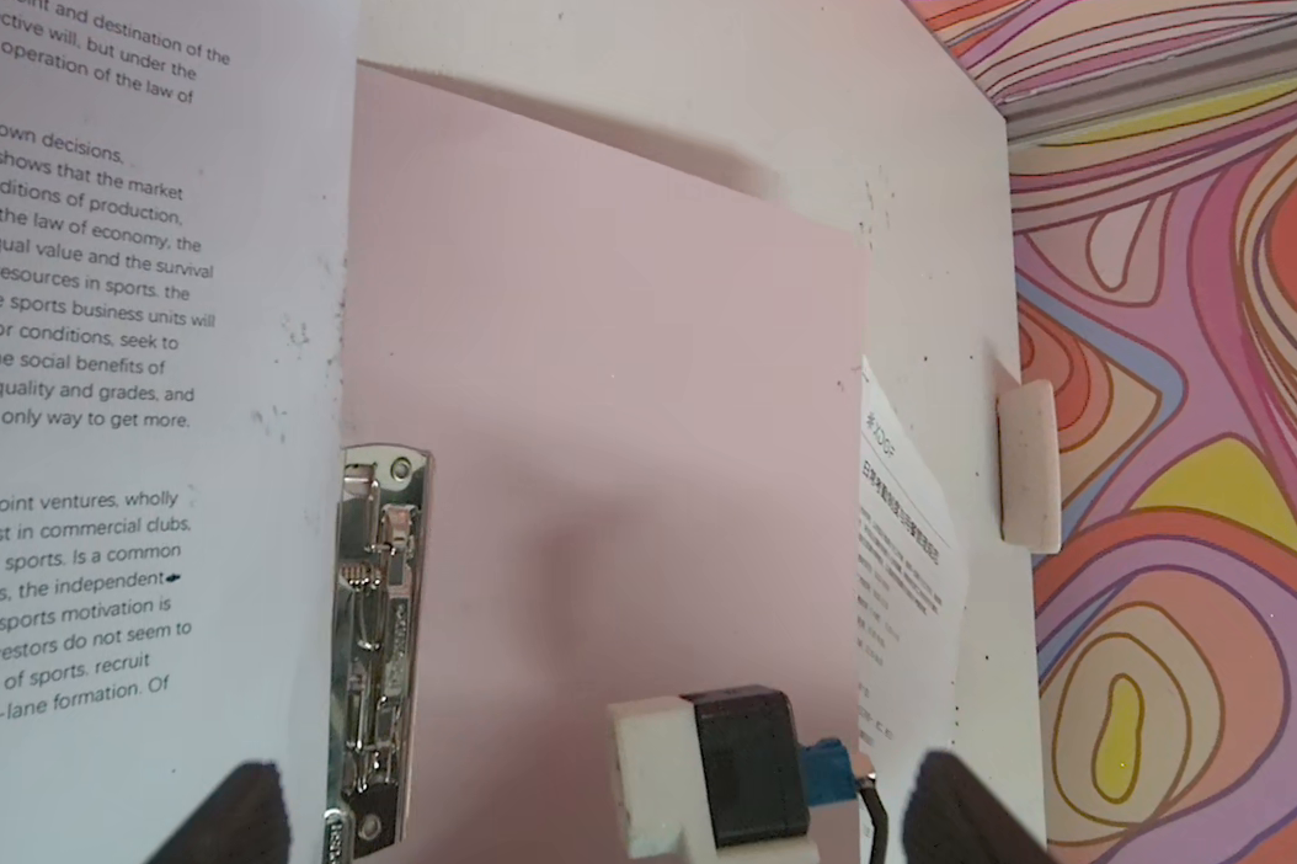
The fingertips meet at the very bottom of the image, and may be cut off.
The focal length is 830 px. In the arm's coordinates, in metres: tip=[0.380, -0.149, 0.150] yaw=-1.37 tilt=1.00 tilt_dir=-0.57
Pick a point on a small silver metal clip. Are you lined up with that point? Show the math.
Small silver metal clip: at (383, 475)
Going straight down, the gripper lands at: (122, 666)
Offset right in the picture ~ 0.065 m
Offset up in the picture ~ 0.041 m
Picture right, in the arm's axes = (cos(yaw), sin(yaw)) = (cos(-1.37), sin(-1.37)) = (0.199, -0.980)
Picture up, in the arm's axes = (-sin(yaw), cos(yaw)) = (0.980, 0.199)
Move = offset right * picture right + offset up * picture up = 0.065 * (0.199, -0.980) + 0.041 * (0.980, 0.199) = (0.053, -0.056) m
New position = tip + move = (0.380, -0.149) + (0.053, -0.056) = (0.433, -0.205) m
Length of the move = sqrt(0.053**2 + (-0.056)**2) = 0.077 m
Lined up (within 0.02 m)? 0.077 >= 0.02, so no
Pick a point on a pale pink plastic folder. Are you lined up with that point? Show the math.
Pale pink plastic folder: at (604, 321)
Going straight down, the gripper lands at: (122, 666)
Offset right in the picture ~ 0.152 m
Offset up in the picture ~ 0.095 m
Picture right, in the arm's axes = (cos(yaw), sin(yaw)) = (cos(-1.37), sin(-1.37)) = (0.199, -0.980)
Picture up, in the arm's axes = (-sin(yaw), cos(yaw)) = (0.980, 0.199)
Move = offset right * picture right + offset up * picture up = 0.152 * (0.199, -0.980) + 0.095 * (0.980, 0.199) = (0.123, -0.130) m
New position = tip + move = (0.380, -0.149) + (0.123, -0.130) = (0.503, -0.279) m
Length of the move = sqrt(0.123**2 + (-0.130)**2) = 0.179 m
Lined up (within 0.02 m)? 0.179 >= 0.02, so no
